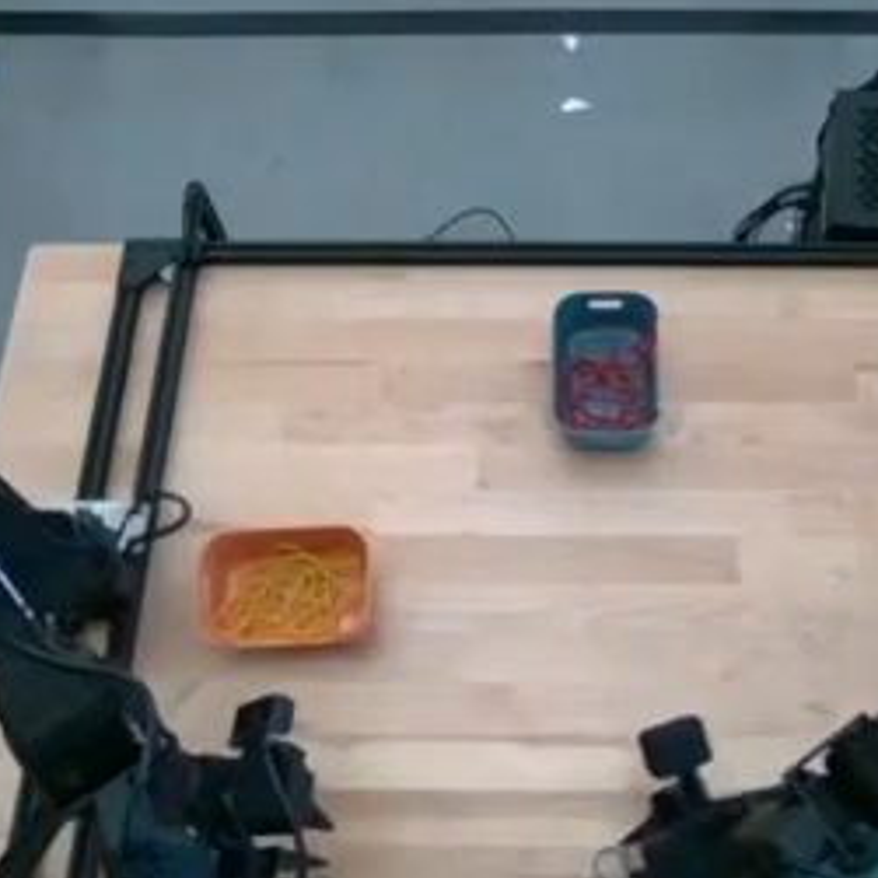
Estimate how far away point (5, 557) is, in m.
0.864
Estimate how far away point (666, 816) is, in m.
0.852
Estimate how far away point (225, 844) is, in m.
0.794
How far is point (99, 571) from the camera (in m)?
0.915
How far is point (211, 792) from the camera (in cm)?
77.8
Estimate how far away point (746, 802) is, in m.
0.810
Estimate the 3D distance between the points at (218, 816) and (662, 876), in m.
0.311
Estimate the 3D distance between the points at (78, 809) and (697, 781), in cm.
43.7
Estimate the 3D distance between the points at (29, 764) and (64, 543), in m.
0.237
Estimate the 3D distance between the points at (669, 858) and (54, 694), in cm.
42.2
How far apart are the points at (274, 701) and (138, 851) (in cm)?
19.2
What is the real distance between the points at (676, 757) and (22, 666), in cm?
45.8
